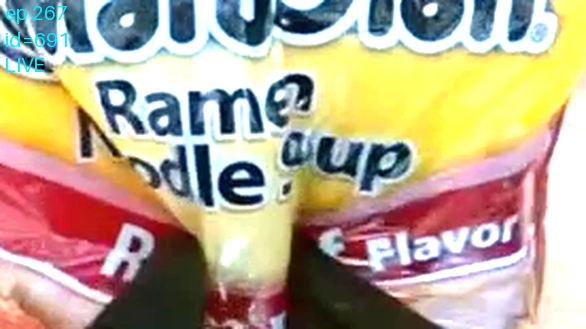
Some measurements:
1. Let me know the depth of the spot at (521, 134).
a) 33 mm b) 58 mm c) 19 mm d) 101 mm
d
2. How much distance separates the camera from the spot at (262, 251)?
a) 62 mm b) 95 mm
b
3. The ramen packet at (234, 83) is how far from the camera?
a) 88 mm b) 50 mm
a
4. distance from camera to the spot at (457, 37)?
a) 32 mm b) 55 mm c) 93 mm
c
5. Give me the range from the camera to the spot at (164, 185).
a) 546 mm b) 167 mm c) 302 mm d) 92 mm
d
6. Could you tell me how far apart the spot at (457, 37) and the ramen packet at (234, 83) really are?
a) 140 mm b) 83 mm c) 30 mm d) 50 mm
c
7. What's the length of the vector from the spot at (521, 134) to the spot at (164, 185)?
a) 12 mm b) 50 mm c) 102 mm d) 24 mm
b
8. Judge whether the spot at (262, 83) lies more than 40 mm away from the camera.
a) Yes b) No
a
